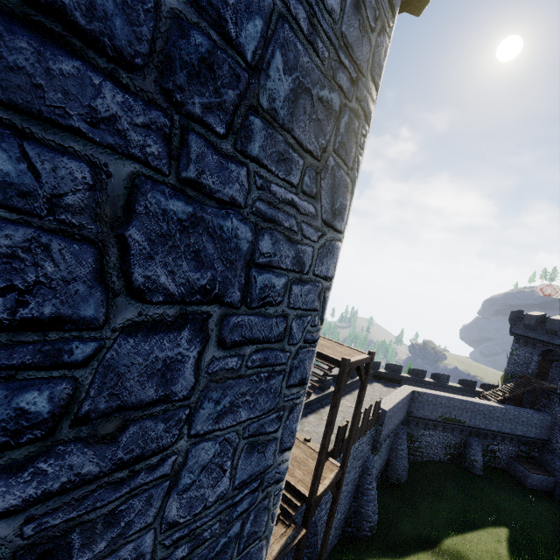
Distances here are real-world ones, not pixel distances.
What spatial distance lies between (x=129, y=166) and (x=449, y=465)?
37.6m

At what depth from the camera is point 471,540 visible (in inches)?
791

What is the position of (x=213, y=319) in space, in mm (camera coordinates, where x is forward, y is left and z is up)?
(2346, 561, -334)

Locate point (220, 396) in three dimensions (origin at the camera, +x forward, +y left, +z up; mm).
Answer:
(2596, 556, -1083)

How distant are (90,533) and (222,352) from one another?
4.77ft

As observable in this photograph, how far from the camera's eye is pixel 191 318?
2174mm

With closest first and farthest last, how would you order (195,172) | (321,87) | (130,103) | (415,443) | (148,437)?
(130,103)
(195,172)
(148,437)
(321,87)
(415,443)

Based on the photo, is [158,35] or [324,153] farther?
[324,153]

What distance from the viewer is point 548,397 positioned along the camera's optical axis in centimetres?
3053

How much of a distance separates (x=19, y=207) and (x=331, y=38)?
3056 mm

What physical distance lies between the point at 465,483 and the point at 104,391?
117 feet

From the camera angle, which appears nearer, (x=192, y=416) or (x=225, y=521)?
(x=192, y=416)

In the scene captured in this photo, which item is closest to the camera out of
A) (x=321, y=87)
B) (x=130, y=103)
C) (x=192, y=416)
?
(x=130, y=103)

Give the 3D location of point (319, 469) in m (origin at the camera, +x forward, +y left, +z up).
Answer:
(11.21, -1.59, -7.58)

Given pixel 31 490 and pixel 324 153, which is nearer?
pixel 31 490

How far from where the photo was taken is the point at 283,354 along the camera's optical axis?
327 centimetres

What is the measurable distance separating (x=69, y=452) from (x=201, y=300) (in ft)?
3.99

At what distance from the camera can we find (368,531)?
20172 millimetres

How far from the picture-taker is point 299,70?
253 cm

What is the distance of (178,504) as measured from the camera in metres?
2.46

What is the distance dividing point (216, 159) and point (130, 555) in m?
3.12

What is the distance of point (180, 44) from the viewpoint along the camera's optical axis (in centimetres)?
171

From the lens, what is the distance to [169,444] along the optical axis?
2260mm
